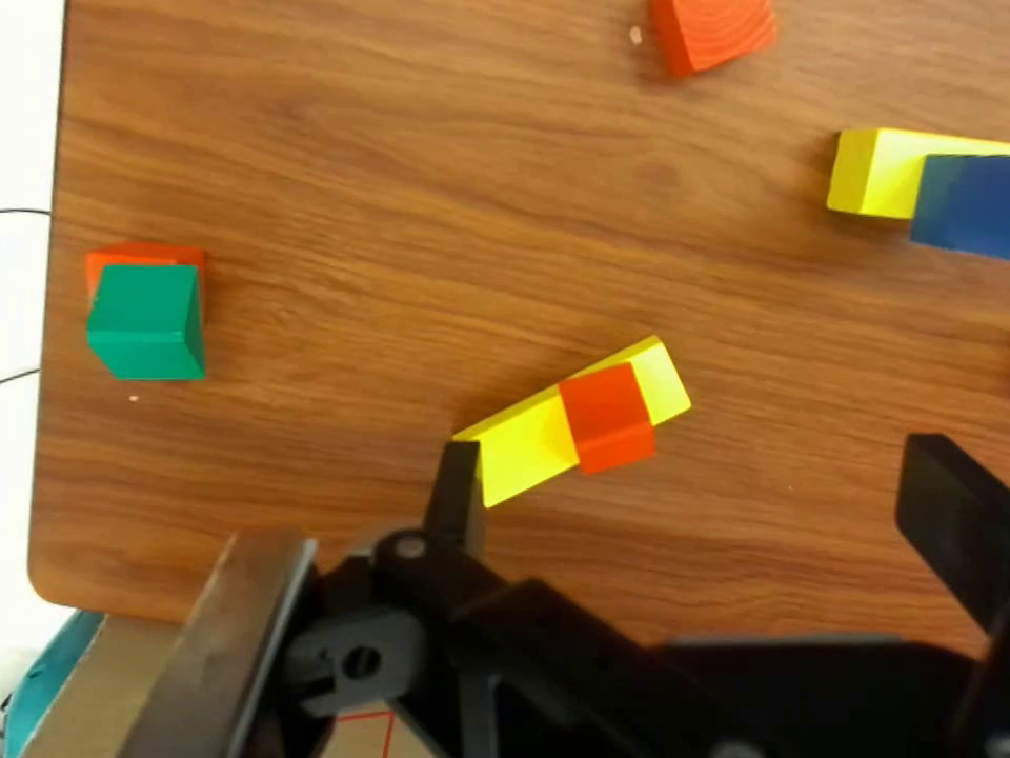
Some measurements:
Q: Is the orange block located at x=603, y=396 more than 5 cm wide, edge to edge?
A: Nope.
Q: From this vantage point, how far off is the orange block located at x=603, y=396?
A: 28.1 cm.
